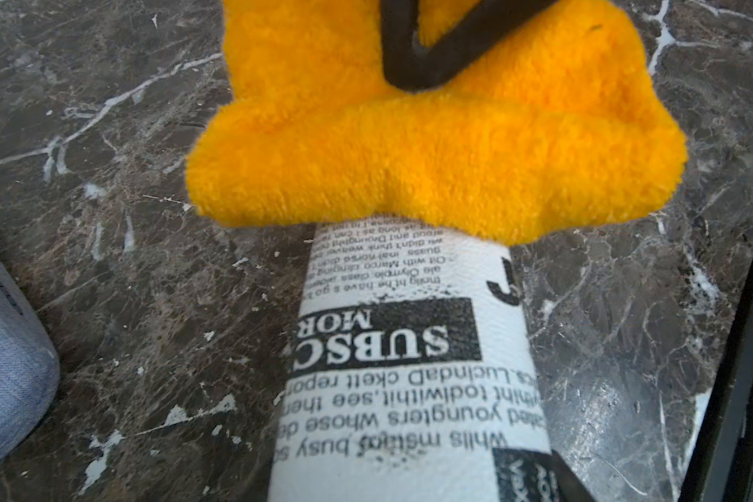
how far left or right do the fingers have to go to be in line with the eyeglass case seen at <402, 388>
I need it in inches. Reply in plain English.
Laterally, the eyeglass case seen at <402, 388> lies away from the gripper tips by 0.1 inches left.
how much further forward from the fingertips to the orange fluffy cloth seen at <431, 155>
I need it in inches. Reply in plain English.
Projected onto the approach axis, the distance from the fingertips to the orange fluffy cloth seen at <431, 155> comes to 1.4 inches.
what's the side-to-side gap from the fingers to the orange fluffy cloth seen at <431, 155>
I need it in inches. Reply in plain English.
Measured sideways from the fingers, the position of the orange fluffy cloth seen at <431, 155> is 0.2 inches right.
Looking at the wrist feed, should the fingers be moved up or down to point at the eyeglass case seen at <402, 388>? Reply in plain English.
To aim directly at the eyeglass case seen at <402, 388>, the end effector must shift, in its own camera frame, up.
